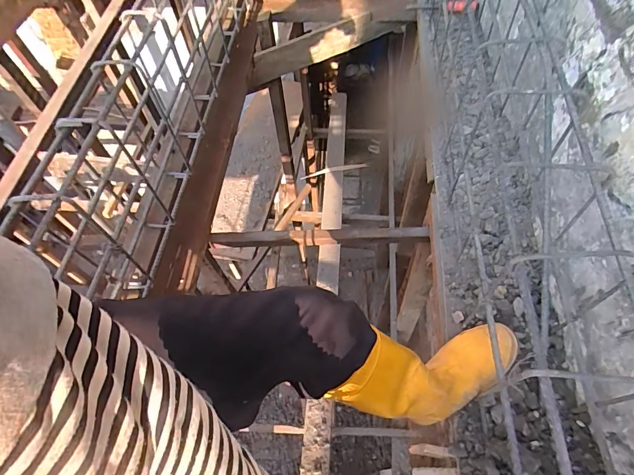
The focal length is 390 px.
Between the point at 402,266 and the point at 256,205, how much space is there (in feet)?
2.922

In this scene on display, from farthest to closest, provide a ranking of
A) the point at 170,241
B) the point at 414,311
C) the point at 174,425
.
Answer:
the point at 414,311
the point at 170,241
the point at 174,425

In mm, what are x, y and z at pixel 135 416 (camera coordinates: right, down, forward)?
(-95, 94, 203)

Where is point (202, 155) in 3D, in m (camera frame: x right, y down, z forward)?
(-0.309, -0.222, 1.049)

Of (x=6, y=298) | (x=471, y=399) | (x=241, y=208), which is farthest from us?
(x=241, y=208)

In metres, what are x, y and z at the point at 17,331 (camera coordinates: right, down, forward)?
(-0.125, 0.039, 0.162)

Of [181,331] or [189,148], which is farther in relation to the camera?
[189,148]

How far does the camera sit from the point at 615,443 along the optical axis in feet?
1.815

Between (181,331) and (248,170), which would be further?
(248,170)

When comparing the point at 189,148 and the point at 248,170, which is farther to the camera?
the point at 248,170

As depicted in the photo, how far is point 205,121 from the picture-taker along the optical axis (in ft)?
3.506

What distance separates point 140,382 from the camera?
0.698ft

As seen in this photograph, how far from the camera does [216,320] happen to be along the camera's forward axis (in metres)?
0.388

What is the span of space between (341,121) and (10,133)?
1.849m

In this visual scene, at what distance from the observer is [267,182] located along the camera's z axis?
2286 mm

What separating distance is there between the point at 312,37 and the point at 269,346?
1338 mm

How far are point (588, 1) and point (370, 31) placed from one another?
98.4 centimetres

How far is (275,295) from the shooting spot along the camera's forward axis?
41.3 centimetres

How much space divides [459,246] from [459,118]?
374mm

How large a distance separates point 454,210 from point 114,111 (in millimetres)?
752

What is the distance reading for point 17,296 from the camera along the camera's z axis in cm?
16.8

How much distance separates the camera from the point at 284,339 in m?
0.391

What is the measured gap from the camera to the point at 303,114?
254.5 cm
